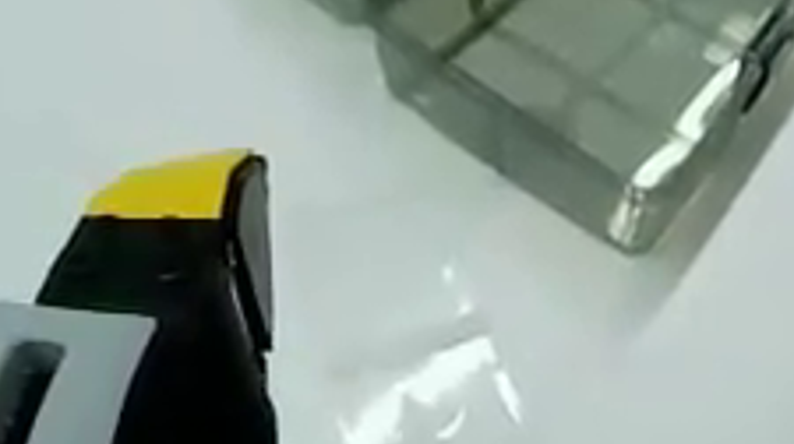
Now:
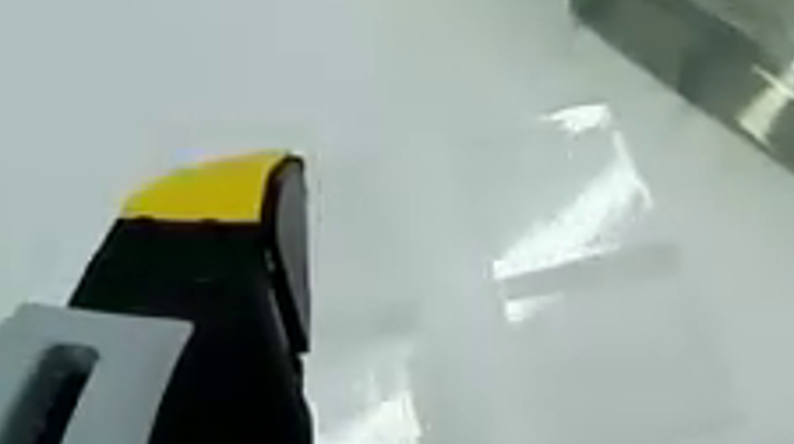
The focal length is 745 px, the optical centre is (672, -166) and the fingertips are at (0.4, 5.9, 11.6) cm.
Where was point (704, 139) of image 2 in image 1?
[514, 212]
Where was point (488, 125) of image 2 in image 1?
[306, 203]
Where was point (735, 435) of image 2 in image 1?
out of view
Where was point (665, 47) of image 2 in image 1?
[466, 123]
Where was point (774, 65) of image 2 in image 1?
[590, 133]
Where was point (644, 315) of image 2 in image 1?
[456, 388]
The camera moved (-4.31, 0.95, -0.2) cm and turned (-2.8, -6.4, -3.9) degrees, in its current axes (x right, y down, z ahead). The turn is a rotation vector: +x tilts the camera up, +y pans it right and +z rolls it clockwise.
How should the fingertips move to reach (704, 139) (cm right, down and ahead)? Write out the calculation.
Match in image 1: (514, 212)
Lens distortion: too large to triangulate
Estimated depth ~ 22.4 cm
Right of the camera ~ 1.0 cm
Down from the camera ~ 9.8 cm
From the fingertips = (right, down, depth) - fingertips = (1.0, 9.8, 22.4) - (0.4, 5.9, 11.6) = (0.6, 3.9, 10.8) cm
Would closing now pinch that exact spot? no
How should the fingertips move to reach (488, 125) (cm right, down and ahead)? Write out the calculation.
Match in image 1: (306, 203)
Lens distortion: too large to triangulate
Estimated depth ~ 21.7 cm
Right of the camera ~ -5.8 cm
Down from the camera ~ 9.2 cm
From the fingertips = (right, down, depth) - fingertips = (-5.8, 9.2, 21.7) - (0.4, 5.9, 11.6) = (-6.2, 3.3, 10.1) cm
Would closing now pinch that exact spot? no
